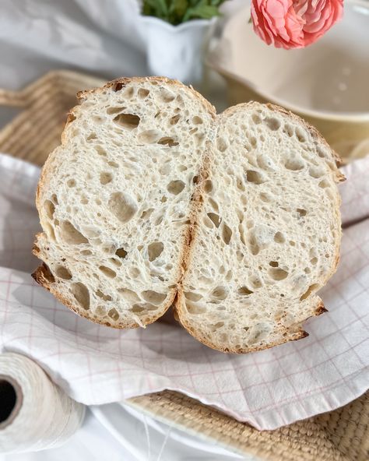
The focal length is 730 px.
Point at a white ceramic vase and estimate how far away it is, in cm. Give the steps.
Pixel: (177, 47)
Endpoints: (147, 41), (204, 54)
Apparent span = √((204 − 147)² + (54 − 41)²) = 58 px
True span ≈ 4.7 cm
Depth = focal length × true span / apparent span = 730 × 4.7 / 58 = 59.2 cm
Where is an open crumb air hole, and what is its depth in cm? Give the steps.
Pixel: (127, 121)
Endpoints: (114, 119), (138, 122)
Apparent span = √((138 − 114)² + (122 − 119)²) = 24 px
True span ≈ 1.7 cm
Depth = focal length × true span / apparent span = 730 × 1.7 / 24 = 51.7 cm
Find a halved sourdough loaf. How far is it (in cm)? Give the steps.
Pixel: (188, 215)
Endpoints: (41, 177), (338, 252)
Apparent span = √((338 − 41)² + (252 − 177)²) = 306 px
True span ≈ 20.1 cm
Depth = focal length × true span / apparent span = 730 × 20.1 / 306 = 48.0 cm
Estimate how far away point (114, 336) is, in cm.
51.8
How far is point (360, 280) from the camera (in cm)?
51.3
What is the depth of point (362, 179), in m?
0.544
